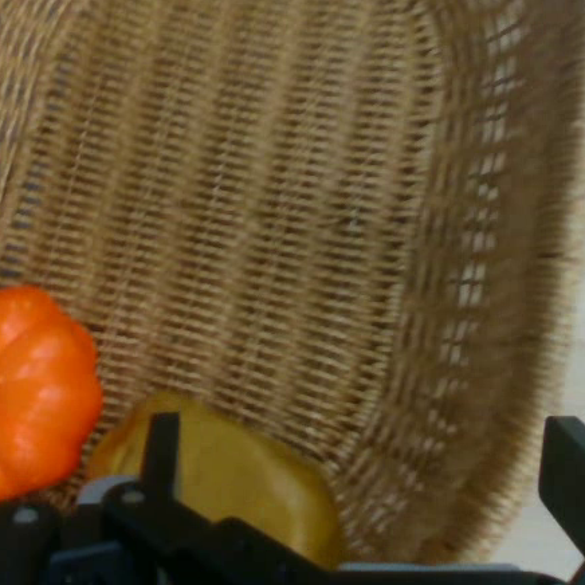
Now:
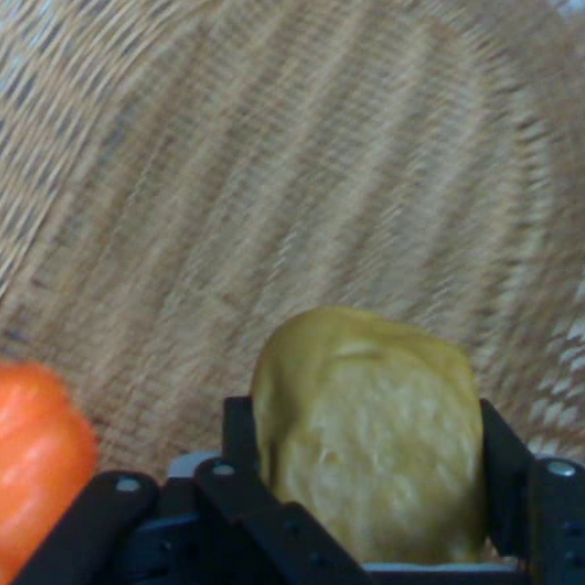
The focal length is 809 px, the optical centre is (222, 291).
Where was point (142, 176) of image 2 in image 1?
[90, 113]
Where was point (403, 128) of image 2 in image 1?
[306, 23]
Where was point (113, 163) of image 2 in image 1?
[62, 107]
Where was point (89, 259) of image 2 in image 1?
[57, 195]
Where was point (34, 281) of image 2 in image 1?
[14, 223]
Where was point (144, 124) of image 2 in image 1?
[81, 68]
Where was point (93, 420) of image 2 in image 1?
[90, 328]
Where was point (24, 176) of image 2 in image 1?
out of view
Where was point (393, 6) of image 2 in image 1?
out of view
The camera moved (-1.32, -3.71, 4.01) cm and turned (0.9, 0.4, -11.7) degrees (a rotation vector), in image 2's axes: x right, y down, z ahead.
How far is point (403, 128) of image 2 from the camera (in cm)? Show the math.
In image 1: (306, 23)
Lens distortion: small
Without the rotation = (306, 23) rotated by (-0.9, -0.4, 11.7) degrees = (351, 59)
Shift in y = 59 - 128 = -69 px
Pixels from centre = 59 - 291 = -232 px
Depth = (focal length × move down - pixels from centre × move ahead) / shift = (809 × (-3.71) - (-232) × 4.01) / (-69) = (-3001.39 - (-930.32)) / (-69) = -2071.07 / (-69) = 30.0 cm
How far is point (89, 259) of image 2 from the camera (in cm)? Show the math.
In image 1: (57, 195)
Lens distortion: small
Without the rotation = (57, 195) rotated by (-0.9, -0.4, 11.7) degrees = (73, 176)
Shift in y = 176 - 259 = -83 px
Pixels from centre = 176 - 291 = -115 px
Depth = (focal length × move down - pixels from centre × move ahead) / shift = (809 × (-3.71) - (-115) × 4.01) / (-83) = (-3001.39 - (-461.15)) / (-83) = -2540.24 / (-83) = 30.6 cm
